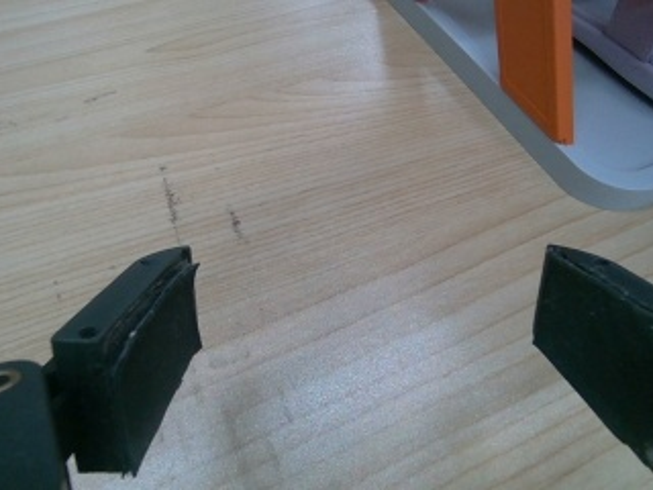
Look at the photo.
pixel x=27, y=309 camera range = 5.7 inches
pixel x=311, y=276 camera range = 6.0 inches
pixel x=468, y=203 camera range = 6.7 inches
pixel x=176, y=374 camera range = 3.3 inches
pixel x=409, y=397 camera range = 5.1 inches
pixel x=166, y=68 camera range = 8.3 inches
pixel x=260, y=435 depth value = 4.9 inches
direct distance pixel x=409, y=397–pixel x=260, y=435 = 1.7 inches
